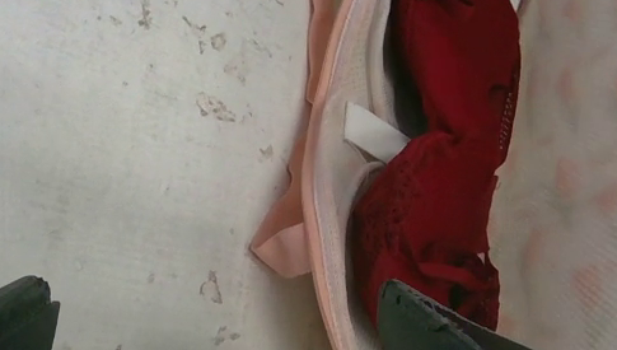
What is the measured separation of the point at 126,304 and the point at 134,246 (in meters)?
0.022

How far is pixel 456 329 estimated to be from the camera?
106mm

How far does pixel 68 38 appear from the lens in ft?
0.650

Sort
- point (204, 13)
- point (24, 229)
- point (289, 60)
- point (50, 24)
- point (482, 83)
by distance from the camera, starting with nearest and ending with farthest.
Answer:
point (24, 229) < point (50, 24) < point (204, 13) < point (289, 60) < point (482, 83)

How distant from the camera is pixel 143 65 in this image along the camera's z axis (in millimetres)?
221

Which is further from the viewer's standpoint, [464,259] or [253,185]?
[464,259]

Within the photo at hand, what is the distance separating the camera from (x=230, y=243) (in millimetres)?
239

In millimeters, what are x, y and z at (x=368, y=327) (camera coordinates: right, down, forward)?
(26, 67, 244)

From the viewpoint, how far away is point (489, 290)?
0.325 meters

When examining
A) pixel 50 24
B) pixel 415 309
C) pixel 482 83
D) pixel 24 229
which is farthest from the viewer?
pixel 482 83

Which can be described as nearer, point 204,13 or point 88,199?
point 88,199

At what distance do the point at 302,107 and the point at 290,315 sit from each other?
10.6 cm

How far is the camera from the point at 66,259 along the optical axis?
0.183 metres

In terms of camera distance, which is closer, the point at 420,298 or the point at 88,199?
the point at 420,298

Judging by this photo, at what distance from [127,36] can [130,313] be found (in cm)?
11.0

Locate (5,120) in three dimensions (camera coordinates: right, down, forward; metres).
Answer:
(-0.102, -0.019, 0.175)

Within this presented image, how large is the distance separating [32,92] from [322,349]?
178mm

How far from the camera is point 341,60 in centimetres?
28.9

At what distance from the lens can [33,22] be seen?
0.189 meters

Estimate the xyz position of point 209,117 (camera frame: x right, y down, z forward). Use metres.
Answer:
(-0.044, -0.025, 0.242)

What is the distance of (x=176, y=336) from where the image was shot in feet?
0.690

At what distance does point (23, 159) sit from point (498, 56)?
27.9cm
